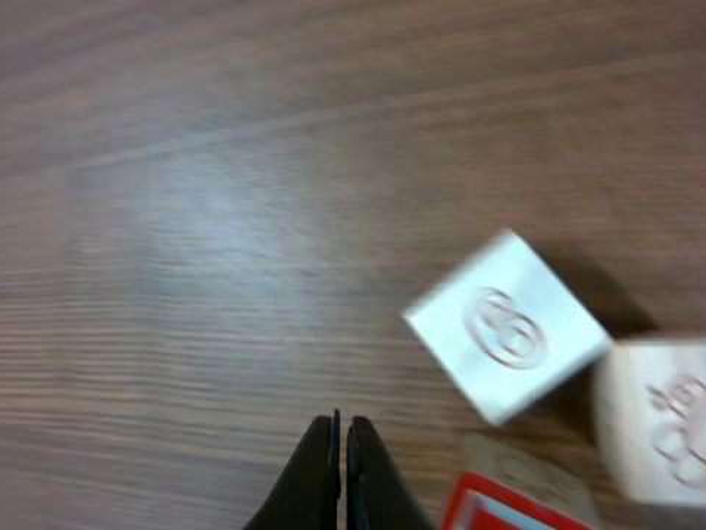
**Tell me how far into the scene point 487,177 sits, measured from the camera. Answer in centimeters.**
13.4 centimeters

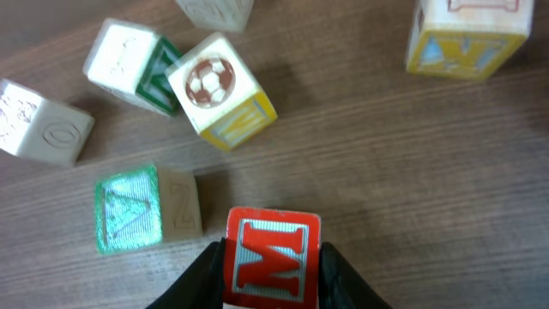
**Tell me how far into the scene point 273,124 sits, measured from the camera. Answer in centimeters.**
13.1 centimeters

